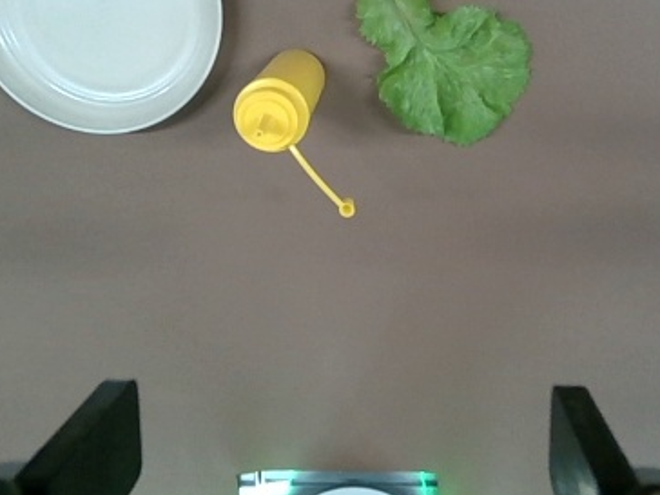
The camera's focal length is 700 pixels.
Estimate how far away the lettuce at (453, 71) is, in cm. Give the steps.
Real span ~ 14.5 cm
Edges: (357, 20), (514, 104)
Apparent span = sqrt((514 - 357)**2 + (104 - 20)**2) = 178 px
Depth = focal length * real span / apparent span = 700 * 14.5 / 178 = 57.0 cm
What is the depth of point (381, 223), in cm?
61.2
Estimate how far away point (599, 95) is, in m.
0.581
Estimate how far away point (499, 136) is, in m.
0.591
